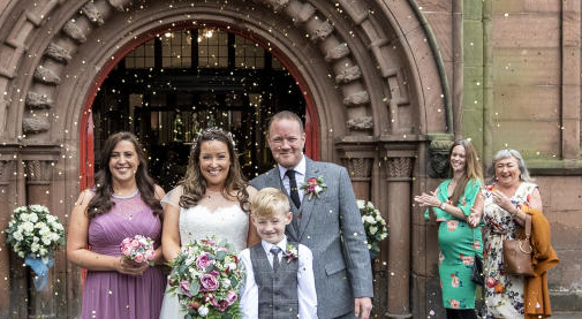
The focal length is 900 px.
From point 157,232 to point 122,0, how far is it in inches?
169

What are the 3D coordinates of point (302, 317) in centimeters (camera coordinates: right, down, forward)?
(6, 85, 481)

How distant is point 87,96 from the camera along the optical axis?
9.32 m

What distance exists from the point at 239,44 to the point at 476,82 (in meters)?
3.06

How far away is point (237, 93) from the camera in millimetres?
11272

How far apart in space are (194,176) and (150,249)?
0.48m

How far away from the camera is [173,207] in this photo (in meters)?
5.14

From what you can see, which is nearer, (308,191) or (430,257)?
(308,191)

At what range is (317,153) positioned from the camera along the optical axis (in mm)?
9700

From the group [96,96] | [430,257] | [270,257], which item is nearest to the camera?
[270,257]

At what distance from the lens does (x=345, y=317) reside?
16.5 feet

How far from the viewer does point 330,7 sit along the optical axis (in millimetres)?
9223

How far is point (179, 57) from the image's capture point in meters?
11.2

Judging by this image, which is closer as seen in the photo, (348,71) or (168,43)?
(348,71)

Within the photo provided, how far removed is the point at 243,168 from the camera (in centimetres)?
1128

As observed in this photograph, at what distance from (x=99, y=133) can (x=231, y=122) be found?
164cm

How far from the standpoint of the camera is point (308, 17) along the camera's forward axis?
9.26m

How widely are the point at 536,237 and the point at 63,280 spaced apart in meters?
4.74

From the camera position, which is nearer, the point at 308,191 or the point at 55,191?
the point at 308,191

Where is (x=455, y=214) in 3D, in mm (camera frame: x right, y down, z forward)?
(1394, 478, 7787)

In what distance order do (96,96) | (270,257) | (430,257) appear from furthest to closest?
(96,96), (430,257), (270,257)

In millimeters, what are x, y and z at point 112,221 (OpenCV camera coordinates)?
(-1064, 369, 5298)

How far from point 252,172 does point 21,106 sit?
3443mm
